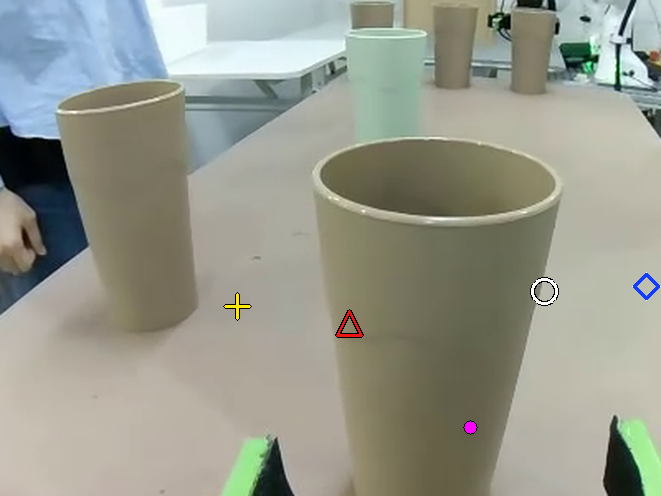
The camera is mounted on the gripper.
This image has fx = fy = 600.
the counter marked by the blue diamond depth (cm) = 43.0
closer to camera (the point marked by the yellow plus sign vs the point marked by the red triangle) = point marked by the red triangle
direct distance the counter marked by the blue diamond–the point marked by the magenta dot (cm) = 29.4
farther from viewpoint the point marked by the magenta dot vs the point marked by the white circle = point marked by the white circle
